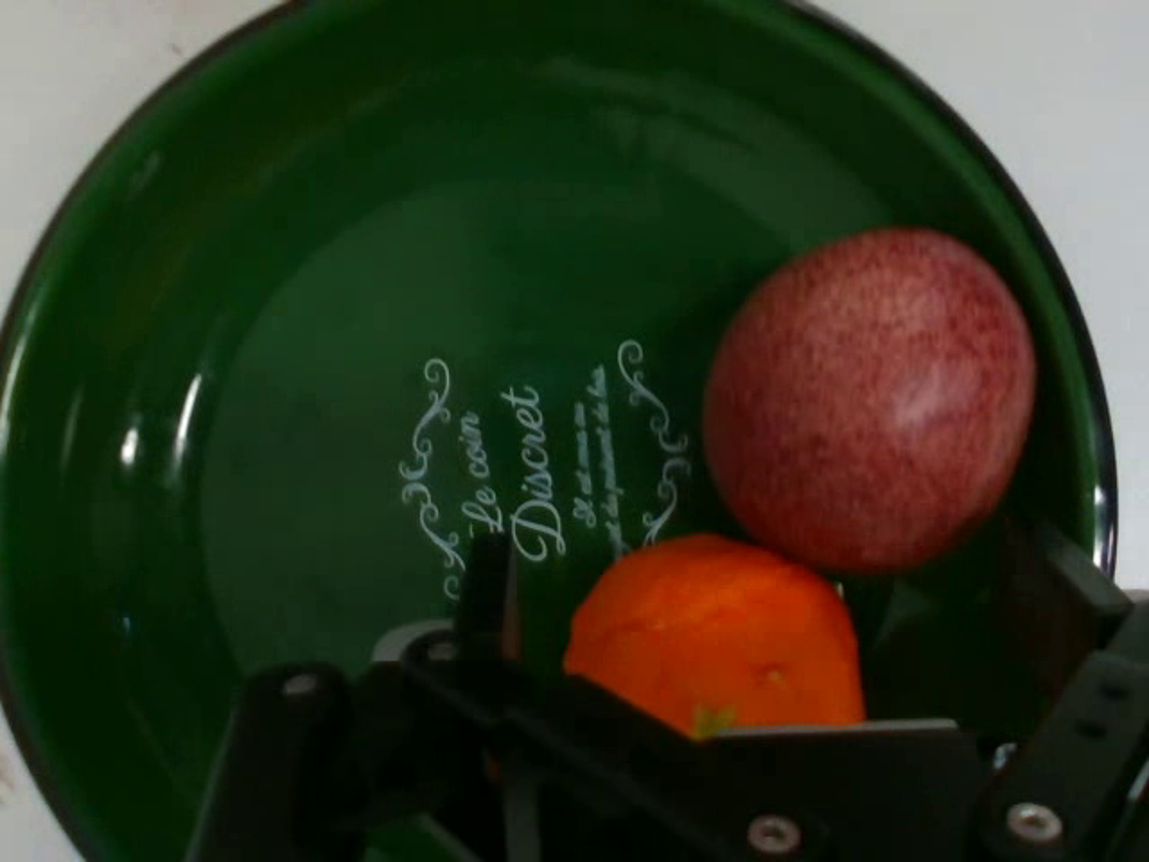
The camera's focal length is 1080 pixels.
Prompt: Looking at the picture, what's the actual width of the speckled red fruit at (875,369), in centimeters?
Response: 5.5 centimeters.

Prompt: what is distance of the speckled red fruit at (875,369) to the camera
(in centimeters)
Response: 17.9 centimeters.

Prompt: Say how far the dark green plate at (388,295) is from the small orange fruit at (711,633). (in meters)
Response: 0.112 meters.

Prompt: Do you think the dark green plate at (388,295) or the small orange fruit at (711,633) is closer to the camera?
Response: The small orange fruit.

